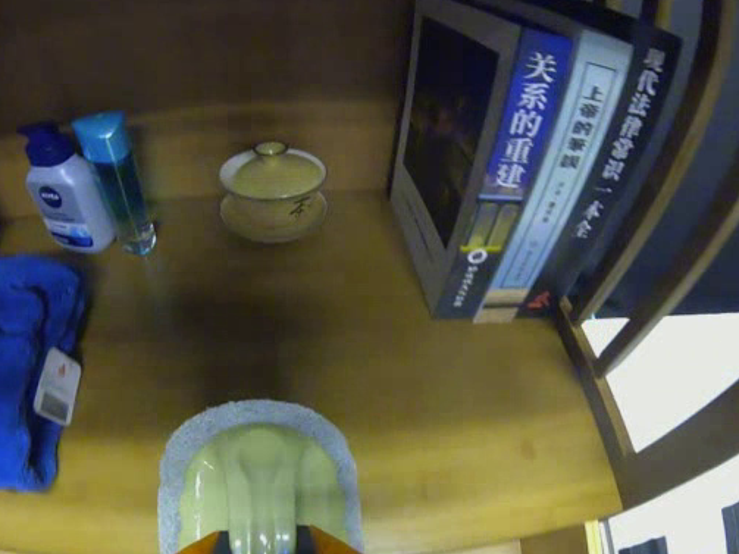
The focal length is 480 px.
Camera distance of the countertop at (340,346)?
Measured from the camera, the countertop at (340,346) is 0.348 m away.
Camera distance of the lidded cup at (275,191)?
Measured from the camera, the lidded cup at (275,191) is 0.380 m away.
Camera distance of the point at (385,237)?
Measured from the camera, the point at (385,237) is 0.450 m away.
